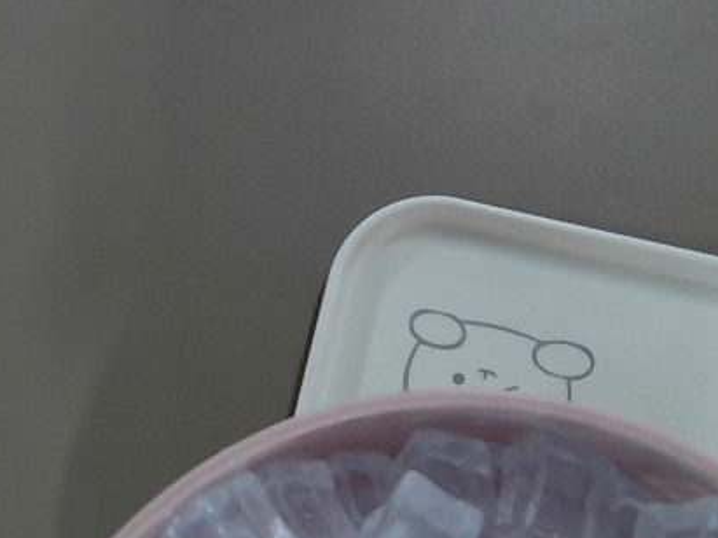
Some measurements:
Distance from camera to the spot at pixel (470, 266): does it exceed 0.47 metres?
Answer:
no
Estimate the distance between the camera and the spot at pixel (119, 498). Roughly is fine.
Answer:
The depth is 0.27 metres.
Tell me the distance from the camera to the spot at pixel (645, 313). Roughly is fine.
Answer:
It's roughly 0.28 metres from the lens.
Find the depth of the spot at pixel (179, 128). Roughly is fine.
Answer:
That's 0.29 metres.
what is distance of the spot at pixel (46, 346) to the camera
Roughly is fine.
Answer:
Roughly 0.27 metres from the viewpoint.
What's the distance from my viewpoint to the spot at pixel (687, 404)? Roughly is fine.
Answer:
Estimated at 0.27 metres.
Could you estimate how far the spot at pixel (226, 498) is from the camera? Roughly is fine.
Answer:
I'd estimate 0.18 metres.
